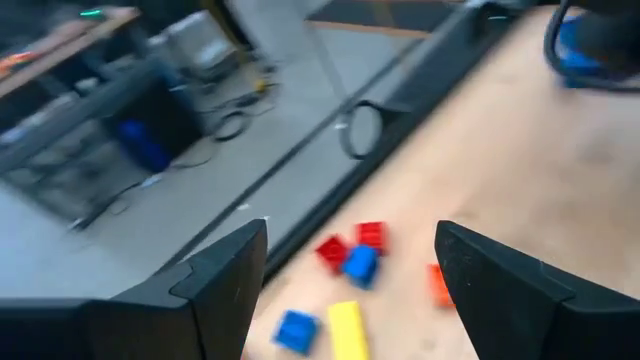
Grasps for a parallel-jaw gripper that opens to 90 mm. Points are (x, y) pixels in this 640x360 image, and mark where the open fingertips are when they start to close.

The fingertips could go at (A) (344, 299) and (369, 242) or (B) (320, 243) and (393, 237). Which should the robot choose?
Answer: A

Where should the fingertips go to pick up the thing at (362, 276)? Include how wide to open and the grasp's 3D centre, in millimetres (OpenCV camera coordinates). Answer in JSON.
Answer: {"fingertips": [[340, 306], [368, 236]], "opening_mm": 81, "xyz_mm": [34, 88, 332]}

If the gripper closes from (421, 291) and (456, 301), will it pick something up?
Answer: Yes

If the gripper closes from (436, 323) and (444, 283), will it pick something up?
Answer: No

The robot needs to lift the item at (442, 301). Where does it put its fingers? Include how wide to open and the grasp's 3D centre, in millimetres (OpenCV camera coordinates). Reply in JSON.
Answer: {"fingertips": [[421, 293], [453, 286]], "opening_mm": 29, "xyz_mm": [105, 98, 295]}

